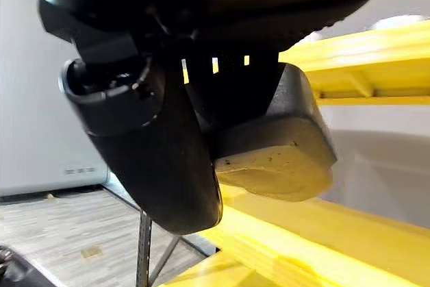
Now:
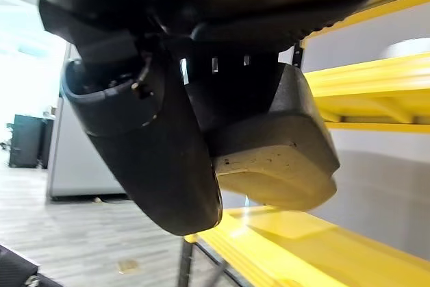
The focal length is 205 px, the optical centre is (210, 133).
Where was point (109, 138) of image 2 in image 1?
on the gripper
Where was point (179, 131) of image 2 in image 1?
on the gripper
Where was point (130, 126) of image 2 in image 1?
on the gripper
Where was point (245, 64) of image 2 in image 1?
moved
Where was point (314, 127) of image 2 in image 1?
on the gripper
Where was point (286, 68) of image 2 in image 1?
on the gripper
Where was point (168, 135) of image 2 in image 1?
on the gripper
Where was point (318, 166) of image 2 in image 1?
on the gripper
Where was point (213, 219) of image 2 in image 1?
on the gripper
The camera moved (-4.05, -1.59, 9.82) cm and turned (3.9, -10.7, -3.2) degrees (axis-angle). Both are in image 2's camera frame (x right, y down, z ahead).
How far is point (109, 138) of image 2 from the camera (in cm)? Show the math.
Match in image 1: it moves with the camera, so can't triangulate
Depth by eye ≈ 5.9 cm
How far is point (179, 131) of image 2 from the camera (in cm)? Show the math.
Match in image 1: it moves with the camera, so can't triangulate
Depth by eye ≈ 6.3 cm
